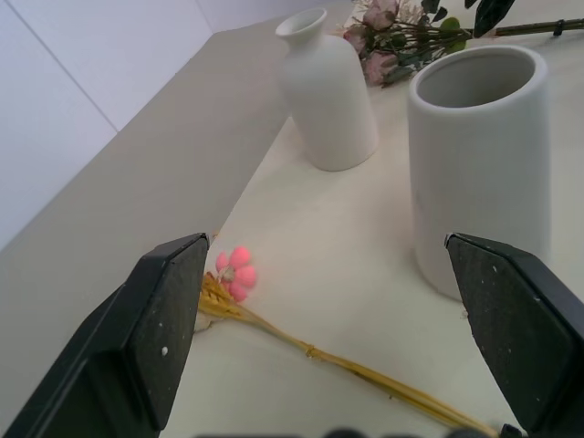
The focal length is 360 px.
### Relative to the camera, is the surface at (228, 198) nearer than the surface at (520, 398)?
no

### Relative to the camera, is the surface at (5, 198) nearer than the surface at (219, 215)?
no

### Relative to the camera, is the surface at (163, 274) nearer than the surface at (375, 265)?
yes

